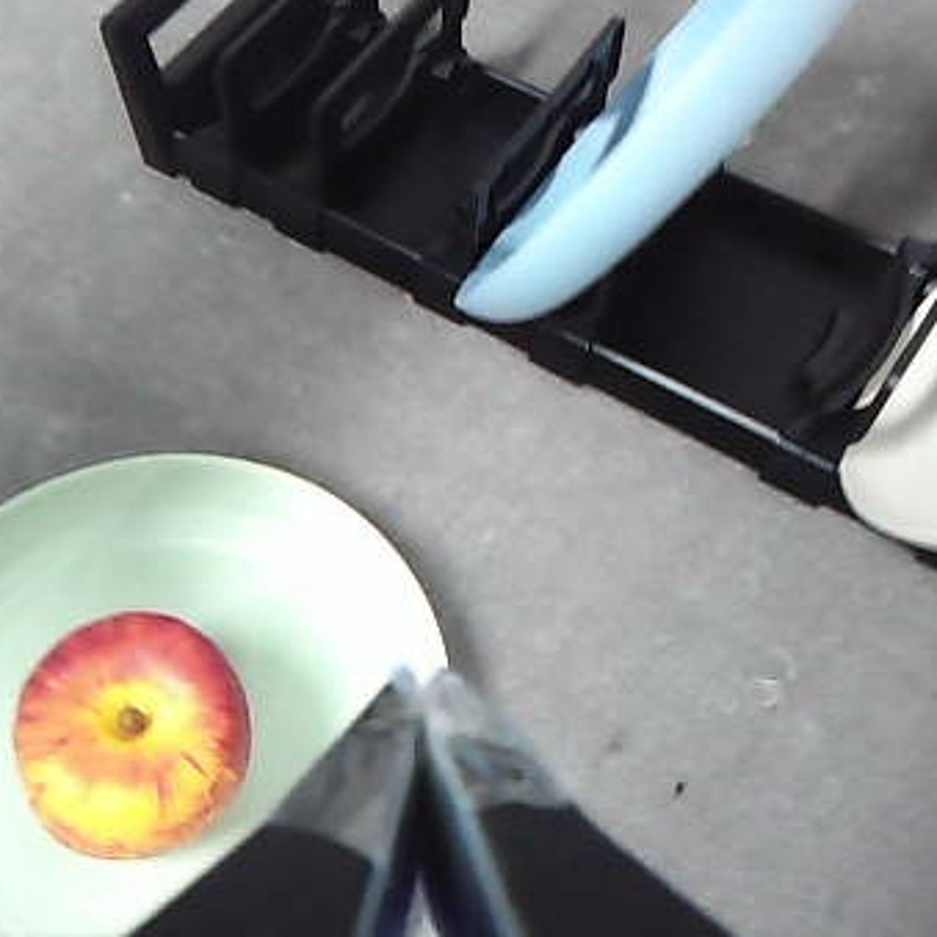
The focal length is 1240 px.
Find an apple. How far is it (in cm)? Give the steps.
Pixel: (134, 733)
Edges: (19, 772), (245, 697)
Size in pixels = √((245 − 19)² + (772 − 697)²) = 238 px
Actual size ≈ 6.5 cm
Depth = focal length × actual size / size in pixels = 1240 × 6.5 / 238 = 33.9 cm
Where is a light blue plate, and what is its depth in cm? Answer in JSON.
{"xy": [742, 45], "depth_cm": 33.0}
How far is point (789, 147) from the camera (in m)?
0.540
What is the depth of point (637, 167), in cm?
34.2
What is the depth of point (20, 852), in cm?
39.7
